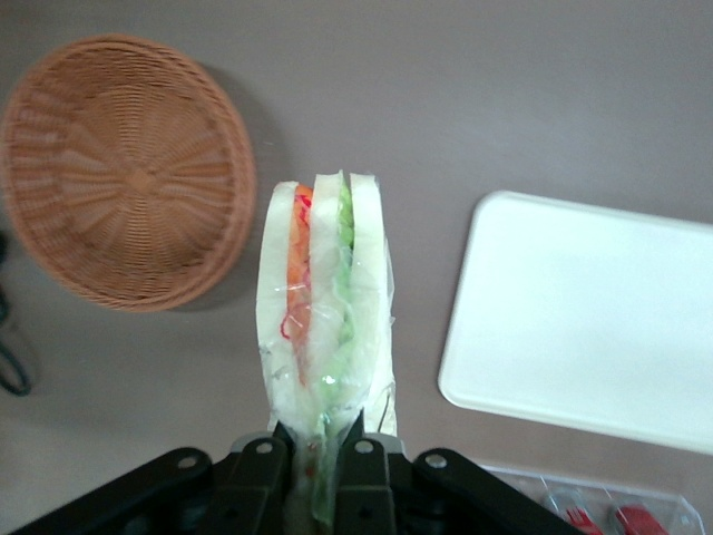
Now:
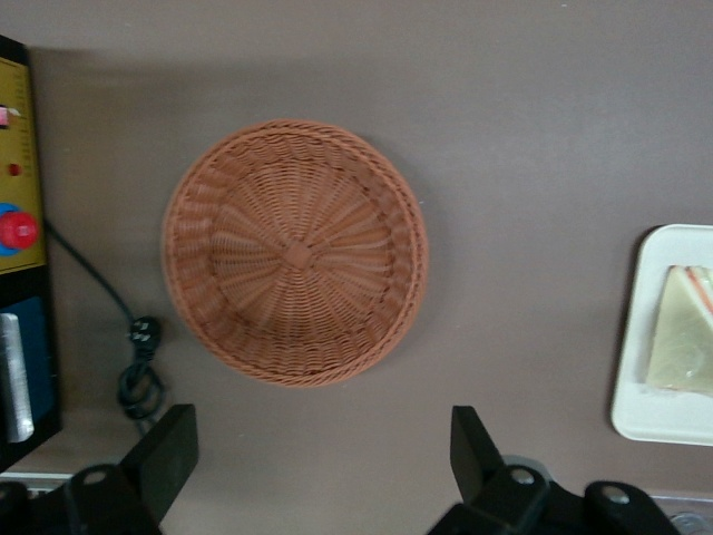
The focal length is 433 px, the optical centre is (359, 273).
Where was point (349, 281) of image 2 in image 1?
[191, 213]
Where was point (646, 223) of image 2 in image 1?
[481, 189]
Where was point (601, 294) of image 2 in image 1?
[437, 256]
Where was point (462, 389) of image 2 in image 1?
hidden
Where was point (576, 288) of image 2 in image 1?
[414, 247]
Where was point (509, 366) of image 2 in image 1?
hidden
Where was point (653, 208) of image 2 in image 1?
[491, 176]
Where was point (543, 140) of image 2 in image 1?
[389, 94]
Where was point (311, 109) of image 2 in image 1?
[166, 36]
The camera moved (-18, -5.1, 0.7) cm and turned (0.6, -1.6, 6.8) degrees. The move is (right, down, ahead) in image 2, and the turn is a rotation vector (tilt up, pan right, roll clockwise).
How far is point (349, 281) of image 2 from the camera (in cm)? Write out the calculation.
Match in image 1: (191, 213)
Lens distortion: small
Without the rotation = (191, 213) rotated by (-0.6, 1.6, -6.8) degrees = (199, 238)
Parallax in x = 199 - 349 = -150 px
Pixels from centre = 199 - 359 = -160 px
Depth = (focal length * move right - pixels from centre * move ahead) / parallax = (433 * (-18) - (-160) * 0.7) / (-150) = (-7794 - (-112)) / (-150) = -7682 / (-150) = 51.2 cm
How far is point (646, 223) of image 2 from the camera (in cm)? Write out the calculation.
Match in image 1: (481, 189)
Lens distortion: small
Without the rotation = (481, 189) rotated by (-0.6, 1.6, -6.8) degrees = (483, 178)
Parallax in x = 483 - 646 = -163 px
Pixels from centre = 483 - 359 = 124 px
Depth = (focal length * move right - pixels from centre * move ahead) / parallax = (433 * (-18) - 124 * 0.7) / (-163) = (-7794 - 86.8) / (-163) = -7880.8 / (-163) = 48.3 cm
